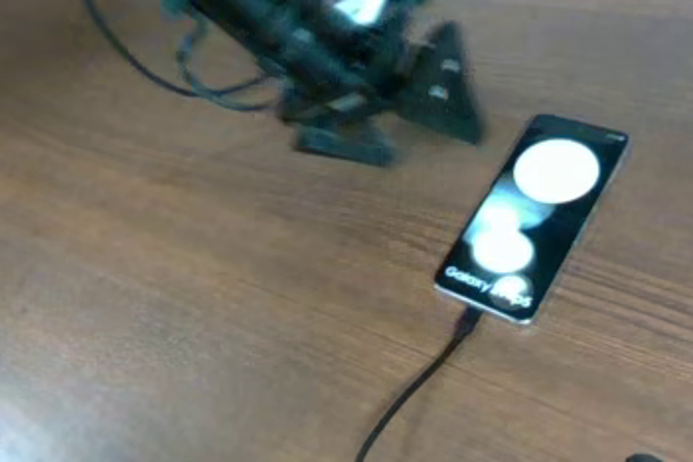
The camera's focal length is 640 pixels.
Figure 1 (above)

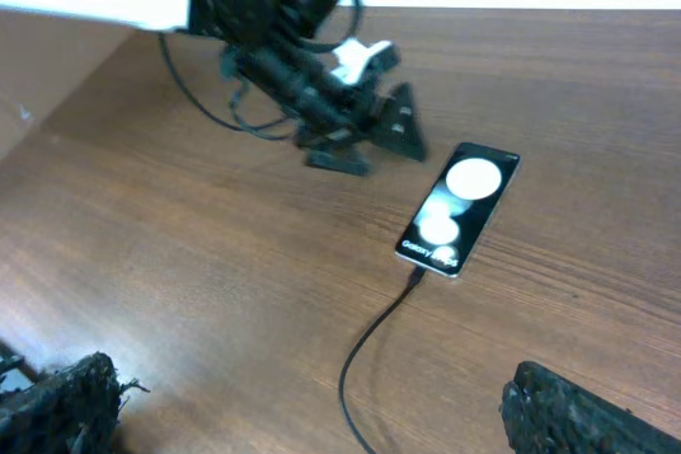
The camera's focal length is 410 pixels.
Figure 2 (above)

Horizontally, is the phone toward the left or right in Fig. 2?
Right.
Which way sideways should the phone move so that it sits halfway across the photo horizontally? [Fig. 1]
Left.
